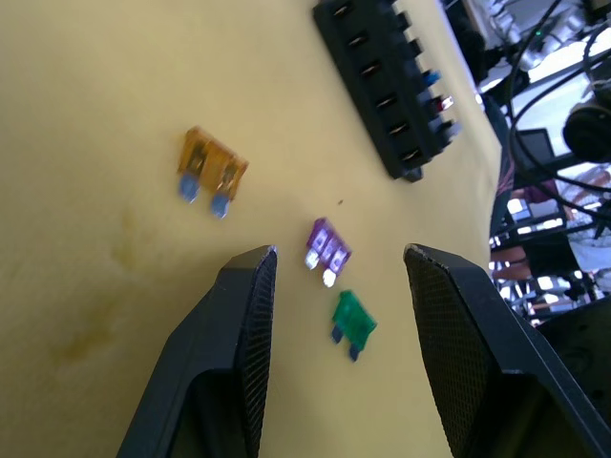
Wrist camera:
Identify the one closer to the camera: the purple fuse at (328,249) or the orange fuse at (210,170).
the orange fuse
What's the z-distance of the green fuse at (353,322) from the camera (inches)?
roughly 5.3 inches
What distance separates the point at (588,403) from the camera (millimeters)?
roughly 56 millimeters
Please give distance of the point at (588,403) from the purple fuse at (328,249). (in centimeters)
roughly 8.7 centimeters
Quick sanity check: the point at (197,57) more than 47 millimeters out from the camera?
yep
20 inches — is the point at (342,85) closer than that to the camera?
yep
